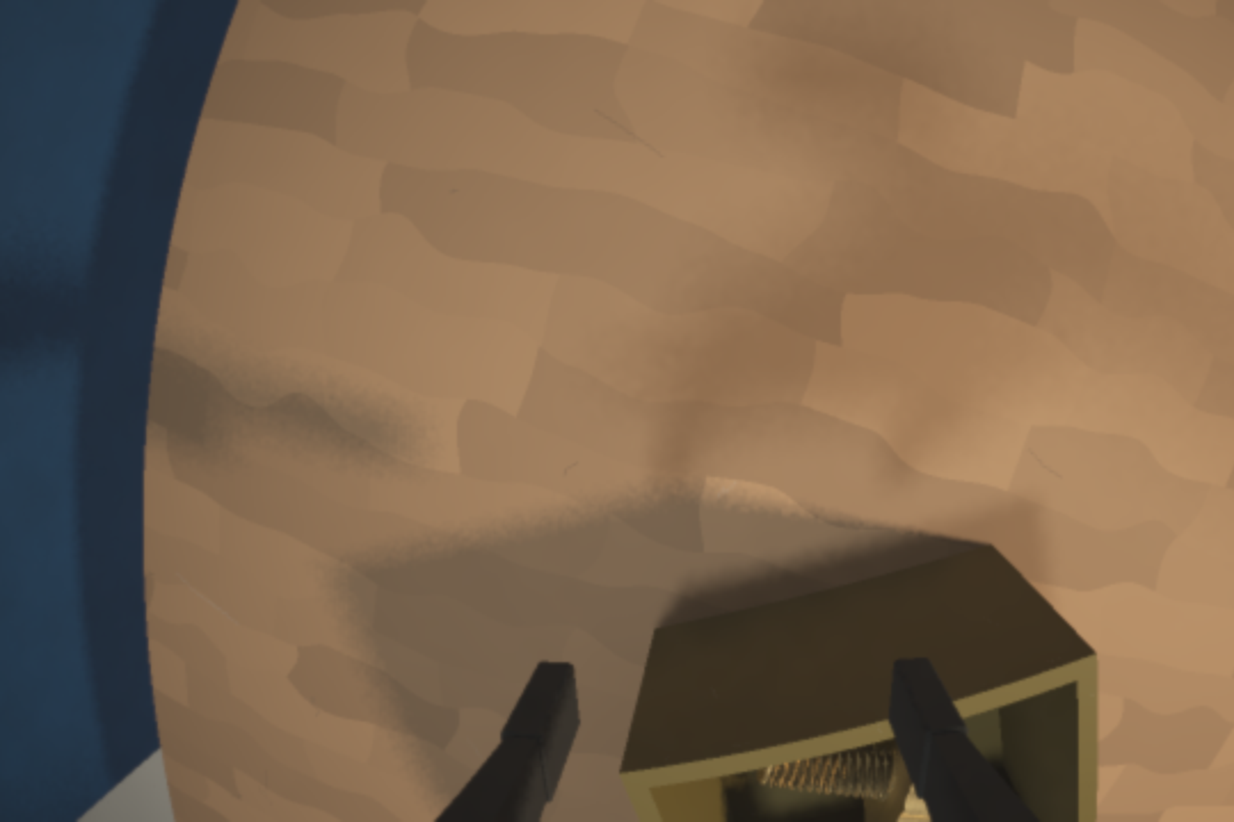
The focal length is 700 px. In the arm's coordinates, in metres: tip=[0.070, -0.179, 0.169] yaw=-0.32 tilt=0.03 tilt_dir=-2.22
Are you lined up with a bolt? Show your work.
Bolt: pixel (858, 777)
Spot straight below the gripper: (735, 531)
Gap right in the picture ≈ 0.040 m
Gap up in the picture ≈ -0.076 m
Picture right, in the arm's axes = (cos(yaw), sin(yaw)) = (cos(-0.32), sin(-0.32)) = (0.949, -0.315)
Picture up, in the arm's axes = (-sin(yaw), cos(yaw)) = (0.315, 0.949)
Move = gap right × picture right + gap up × picture up = 0.040 × (0.949, -0.315) + (-0.076) × (0.315, 0.949) = (0.014, -0.085) m
Target = tip + move = (0.070, -0.179) + (0.014, -0.085) = (0.084, -0.264) m
Distance to move = √(0.014² + (-0.085)²) = 0.086 m
Lined up (within 0.02 m)? 0.086 ≥ 0.02, so no
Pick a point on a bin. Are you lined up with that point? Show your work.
Bin: pixel (839, 692)
Spot straight below the gripper: (735, 531)
Gap right in the picture ≈ 0.027 m
Gap up in the picture ≈ -0.023 m
Picture right, in the arm's axes = (cos(yaw), sin(yaw)) = (cos(-0.32), sin(-0.32)) = (0.949, -0.315)
Picture up, in the arm's axes = (-sin(yaw), cos(yaw)) = (0.315, 0.949)
Move = gap right × picture right + gap up × picture up = 0.027 × (0.949, -0.315) + (-0.023) × (0.315, 0.949) = (0.018, -0.030) m
Target = tip + move = (0.070, -0.179) + (0.018, -0.030) = (0.088, -0.209) m
Distance to move = √(0.018² + (-0.030)²) = 0.035 m
Lined up (within 0.02 m)? 0.035 ≥ 0.02, so no
